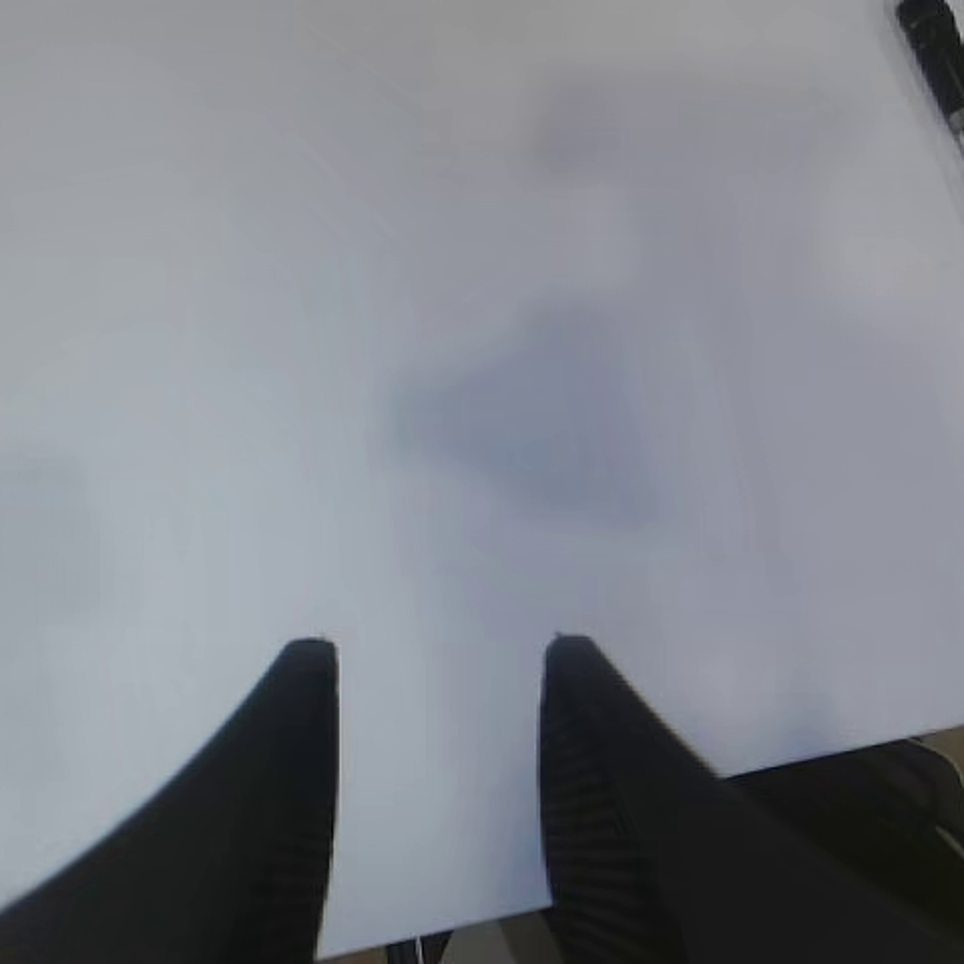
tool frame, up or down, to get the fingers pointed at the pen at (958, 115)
up
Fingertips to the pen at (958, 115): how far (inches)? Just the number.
12.4
